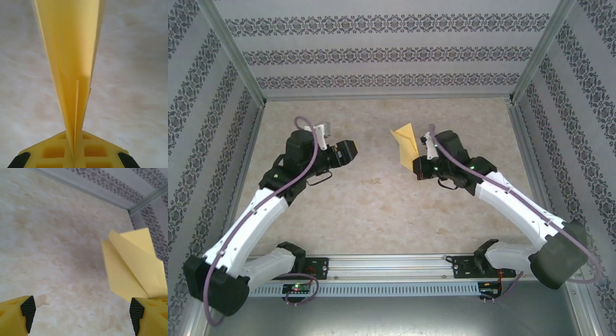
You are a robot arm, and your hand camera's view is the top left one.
Prompt: Tell me how far into the scene the spot at pixel (59, 151) sits, measured from the camera. Measure in metres. Format: JSON
Response: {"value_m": 0.071}

Prompt: Which is nearer in depth, the spot at pixel (0, 66) or the spot at pixel (89, 156)? Format: JSON
Response: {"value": "spot at pixel (89, 156)"}

Prompt: Where along the depth axis is the spot at pixel (153, 149), counting from the camera, in metres? Format: JSON
Response: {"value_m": 0.235}

Prompt: ok so the spot at pixel (22, 125) and the spot at pixel (85, 128), which one is further away from the camera in this shot
Format: JSON
Response: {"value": "spot at pixel (22, 125)"}

Prompt: How far is the spot at pixel (34, 67) from me, looking through this camera, in metres? Format: JSON
Response: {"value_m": 0.368}

Prompt: The spot at pixel (85, 128) and the spot at pixel (59, 151): distance, in metres? Format: JSON
Response: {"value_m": 0.217}

